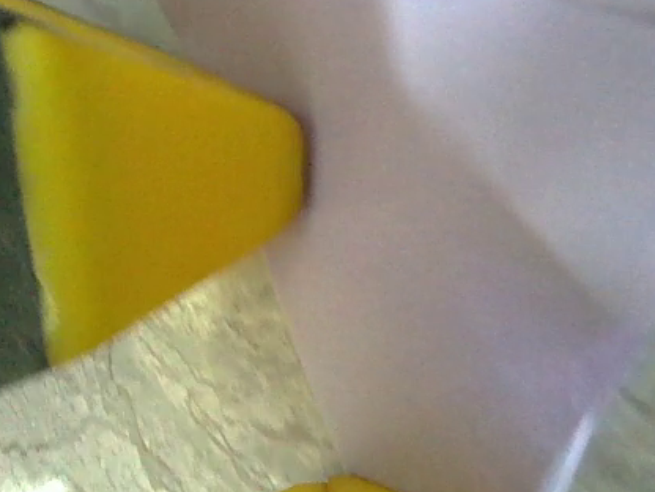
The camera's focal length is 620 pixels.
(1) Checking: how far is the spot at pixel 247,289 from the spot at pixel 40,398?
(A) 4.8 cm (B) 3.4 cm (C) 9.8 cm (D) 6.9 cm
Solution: (C)
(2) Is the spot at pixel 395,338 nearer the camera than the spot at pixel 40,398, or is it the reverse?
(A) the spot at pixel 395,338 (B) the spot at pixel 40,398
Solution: (A)
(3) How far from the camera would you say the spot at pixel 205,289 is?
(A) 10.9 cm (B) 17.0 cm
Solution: (A)
